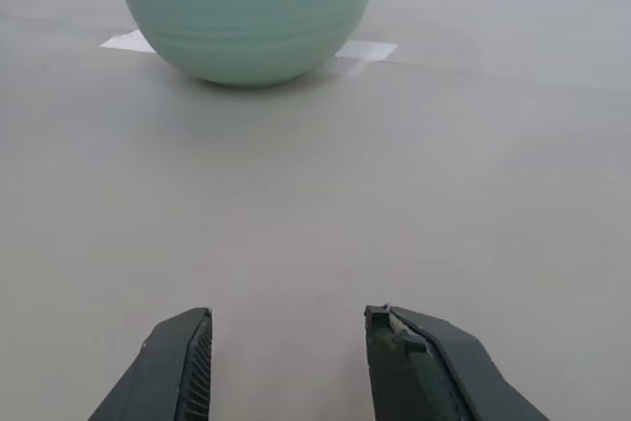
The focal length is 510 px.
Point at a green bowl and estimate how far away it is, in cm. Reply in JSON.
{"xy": [243, 23], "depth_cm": 21.3}
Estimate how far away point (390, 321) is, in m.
0.088
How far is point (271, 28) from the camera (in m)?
0.216
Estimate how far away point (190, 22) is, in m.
0.219
